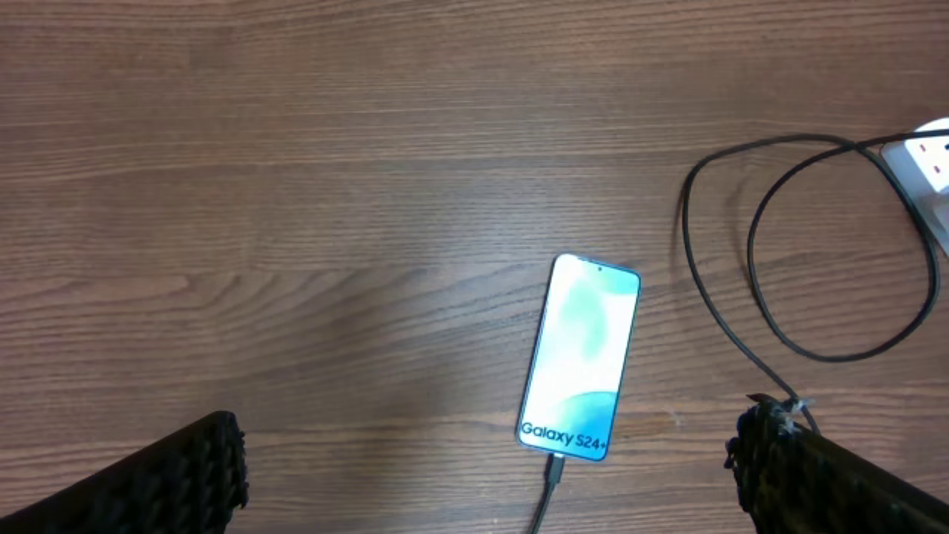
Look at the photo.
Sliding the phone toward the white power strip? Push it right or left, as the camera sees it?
Right.

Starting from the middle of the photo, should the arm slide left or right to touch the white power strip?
Right.

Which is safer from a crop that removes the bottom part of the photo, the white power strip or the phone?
The white power strip.

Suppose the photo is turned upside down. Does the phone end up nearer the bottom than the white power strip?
No.

